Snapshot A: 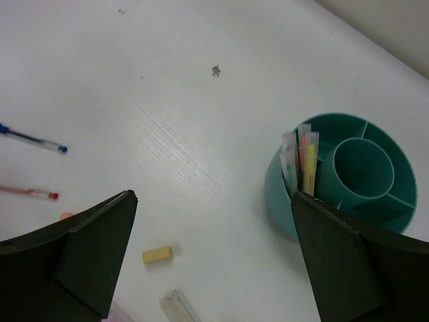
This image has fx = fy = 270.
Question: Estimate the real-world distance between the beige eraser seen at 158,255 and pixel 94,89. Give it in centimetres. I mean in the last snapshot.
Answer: 25.6 cm

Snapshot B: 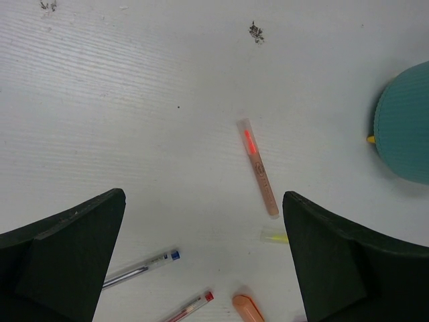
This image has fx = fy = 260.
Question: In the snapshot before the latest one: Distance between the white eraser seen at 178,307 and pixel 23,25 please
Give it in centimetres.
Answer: 48.0 cm

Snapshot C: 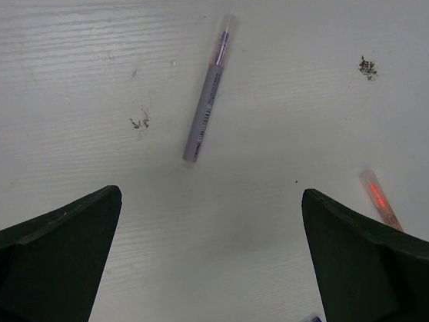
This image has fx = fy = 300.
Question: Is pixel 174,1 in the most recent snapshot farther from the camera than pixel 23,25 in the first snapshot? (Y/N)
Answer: N

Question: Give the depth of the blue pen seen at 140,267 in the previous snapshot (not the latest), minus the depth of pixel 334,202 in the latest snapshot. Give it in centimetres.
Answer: 15.0 cm

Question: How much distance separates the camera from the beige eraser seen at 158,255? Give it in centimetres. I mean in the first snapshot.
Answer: 29.7 cm

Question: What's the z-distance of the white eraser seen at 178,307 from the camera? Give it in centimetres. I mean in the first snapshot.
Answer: 29.3 cm

